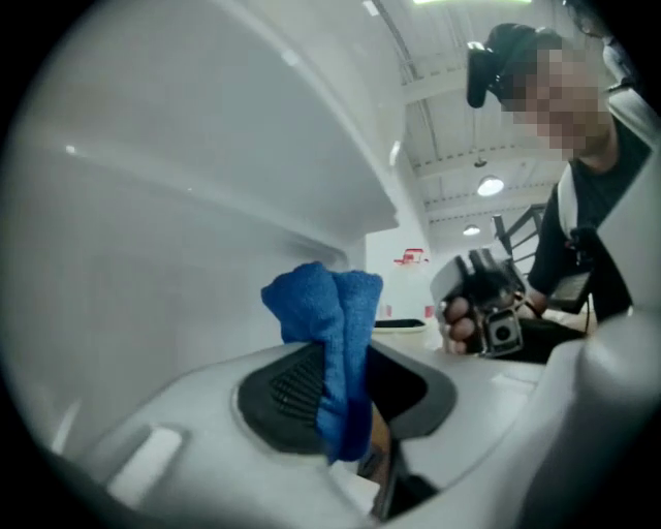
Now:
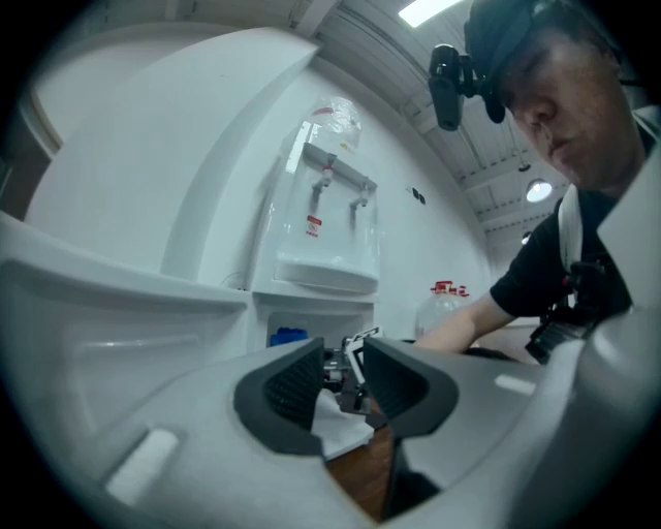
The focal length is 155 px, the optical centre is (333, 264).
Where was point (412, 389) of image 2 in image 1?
on the gripper
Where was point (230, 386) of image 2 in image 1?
on the gripper
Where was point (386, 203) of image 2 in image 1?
hidden
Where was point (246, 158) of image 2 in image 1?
out of view
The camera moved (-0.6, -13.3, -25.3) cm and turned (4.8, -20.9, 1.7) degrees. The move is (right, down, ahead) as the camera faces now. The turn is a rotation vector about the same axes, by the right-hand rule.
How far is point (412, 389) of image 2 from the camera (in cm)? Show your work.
In image 1: it moves with the camera, so can't triangulate
Depth ≈ 5.9 cm
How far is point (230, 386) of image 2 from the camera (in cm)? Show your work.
In image 1: it moves with the camera, so can't triangulate
Depth ≈ 4.7 cm
